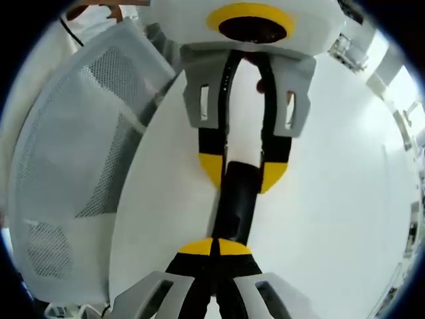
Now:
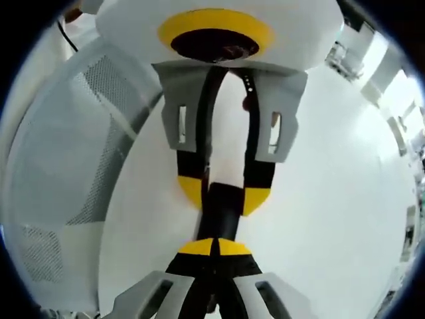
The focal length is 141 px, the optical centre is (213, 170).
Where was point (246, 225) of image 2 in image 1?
[263, 204]
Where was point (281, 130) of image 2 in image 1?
[296, 107]
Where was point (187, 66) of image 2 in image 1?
[210, 49]
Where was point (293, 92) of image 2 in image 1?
[304, 74]
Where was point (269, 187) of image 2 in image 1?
[286, 161]
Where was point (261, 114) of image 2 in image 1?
[277, 92]
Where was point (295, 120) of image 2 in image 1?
[307, 99]
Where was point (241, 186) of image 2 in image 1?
[257, 164]
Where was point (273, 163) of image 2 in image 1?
[289, 137]
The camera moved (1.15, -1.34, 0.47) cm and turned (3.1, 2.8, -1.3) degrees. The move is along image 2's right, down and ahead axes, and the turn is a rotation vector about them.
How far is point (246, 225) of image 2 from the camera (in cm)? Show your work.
Same point in image 1: (263, 204)
Lens distortion: too large to triangulate
Depth by eye ≈ 14.2 cm
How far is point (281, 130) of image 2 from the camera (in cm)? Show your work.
Same point in image 1: (296, 107)
Lens distortion: too large to triangulate
Depth by eye ≈ 7.8 cm
